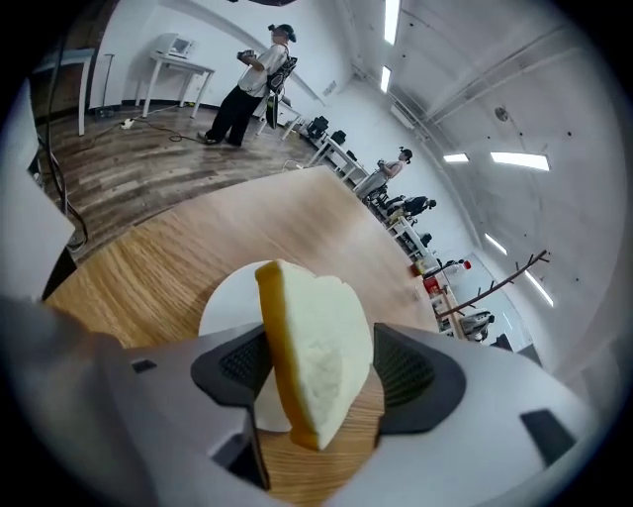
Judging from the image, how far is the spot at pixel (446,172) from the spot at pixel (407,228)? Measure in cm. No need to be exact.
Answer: ~317 centimetres.
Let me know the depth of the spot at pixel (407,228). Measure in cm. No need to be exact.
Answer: ~352 centimetres.
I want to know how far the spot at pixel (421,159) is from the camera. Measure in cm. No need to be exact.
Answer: ~440 centimetres.
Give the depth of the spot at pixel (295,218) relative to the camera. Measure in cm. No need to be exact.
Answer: ~32 centimetres.
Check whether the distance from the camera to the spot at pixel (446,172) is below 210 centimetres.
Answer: No.
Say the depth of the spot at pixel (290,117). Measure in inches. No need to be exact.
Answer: ~155 inches.
